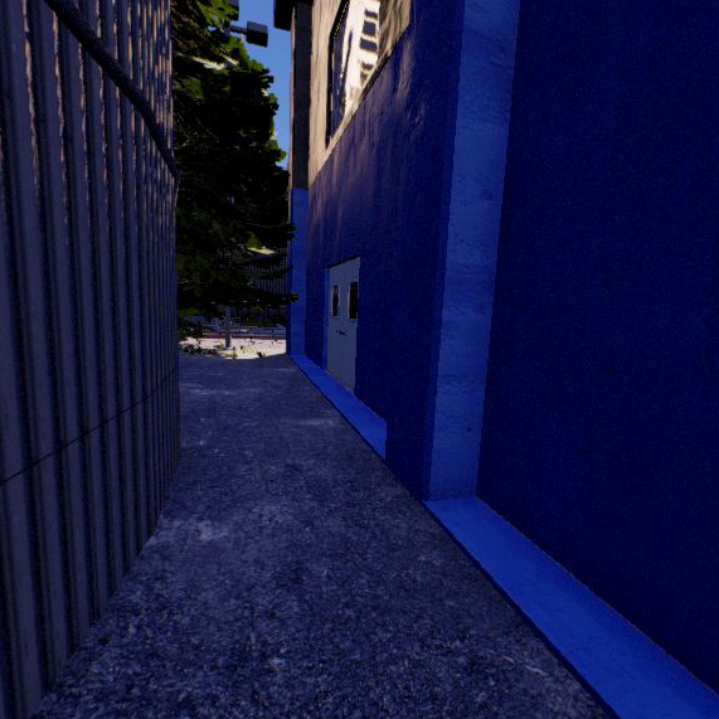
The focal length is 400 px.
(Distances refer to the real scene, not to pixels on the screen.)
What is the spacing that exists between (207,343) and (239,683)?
13925mm

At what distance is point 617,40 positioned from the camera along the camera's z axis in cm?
219

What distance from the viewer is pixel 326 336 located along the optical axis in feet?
33.0

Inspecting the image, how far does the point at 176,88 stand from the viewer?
27.7 ft

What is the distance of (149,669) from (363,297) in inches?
221

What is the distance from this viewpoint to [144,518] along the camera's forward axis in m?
2.66

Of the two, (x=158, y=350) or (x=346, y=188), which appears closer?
(x=158, y=350)

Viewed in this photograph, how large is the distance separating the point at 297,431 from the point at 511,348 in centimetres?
314

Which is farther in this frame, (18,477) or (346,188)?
(346,188)

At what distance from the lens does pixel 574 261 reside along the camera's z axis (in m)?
2.45

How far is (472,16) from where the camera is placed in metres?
2.90

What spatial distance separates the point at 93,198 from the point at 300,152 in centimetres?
1151

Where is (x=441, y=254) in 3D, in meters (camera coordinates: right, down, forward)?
(0.64, -0.80, 3.11)

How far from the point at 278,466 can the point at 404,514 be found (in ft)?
4.84

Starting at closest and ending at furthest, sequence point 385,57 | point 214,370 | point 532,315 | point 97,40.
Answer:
1. point 97,40
2. point 532,315
3. point 385,57
4. point 214,370

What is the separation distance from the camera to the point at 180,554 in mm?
2601

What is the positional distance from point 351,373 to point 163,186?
16.6 ft

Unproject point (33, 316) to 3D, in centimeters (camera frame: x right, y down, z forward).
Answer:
(-122, -16, 156)

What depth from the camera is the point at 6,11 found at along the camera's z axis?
1408 mm

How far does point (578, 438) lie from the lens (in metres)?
2.40

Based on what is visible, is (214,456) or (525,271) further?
(214,456)

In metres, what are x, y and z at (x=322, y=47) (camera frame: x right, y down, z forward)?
(-0.89, -7.78, 10.24)

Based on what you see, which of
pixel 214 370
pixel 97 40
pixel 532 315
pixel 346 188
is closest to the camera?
pixel 97 40
